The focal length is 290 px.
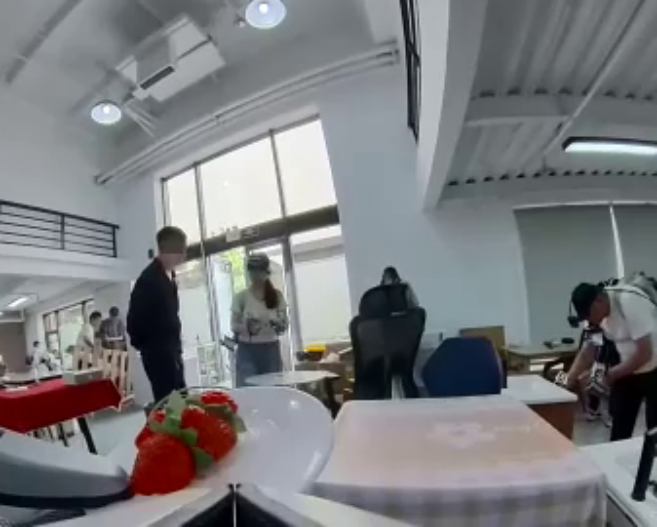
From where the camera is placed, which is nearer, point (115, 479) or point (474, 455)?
point (115, 479)

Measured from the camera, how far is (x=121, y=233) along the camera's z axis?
5246mm

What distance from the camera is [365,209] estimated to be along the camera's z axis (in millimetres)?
4595

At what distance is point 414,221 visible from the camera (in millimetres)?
4426

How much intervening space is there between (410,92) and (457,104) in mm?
1959

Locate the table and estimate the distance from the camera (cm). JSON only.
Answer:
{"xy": [455, 445], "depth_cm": 64.5}

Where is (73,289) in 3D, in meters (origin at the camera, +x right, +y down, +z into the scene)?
(-5.287, 0.280, 4.690)

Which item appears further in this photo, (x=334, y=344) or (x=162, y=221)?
(x=162, y=221)

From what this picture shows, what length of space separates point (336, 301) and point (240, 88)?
4.039m

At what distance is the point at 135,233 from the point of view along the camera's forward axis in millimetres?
5179

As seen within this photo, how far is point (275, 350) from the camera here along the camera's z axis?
82.02 inches

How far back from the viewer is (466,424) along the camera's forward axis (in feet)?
2.546

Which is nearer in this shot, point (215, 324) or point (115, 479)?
point (115, 479)

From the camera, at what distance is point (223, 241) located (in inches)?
204.27

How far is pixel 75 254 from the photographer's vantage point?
3.977m

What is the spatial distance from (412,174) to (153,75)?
391.9cm

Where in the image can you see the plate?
[279, 420]

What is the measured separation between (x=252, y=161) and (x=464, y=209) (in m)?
3.614

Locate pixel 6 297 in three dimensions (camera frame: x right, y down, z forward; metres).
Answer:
(-6.422, 0.272, 3.709)
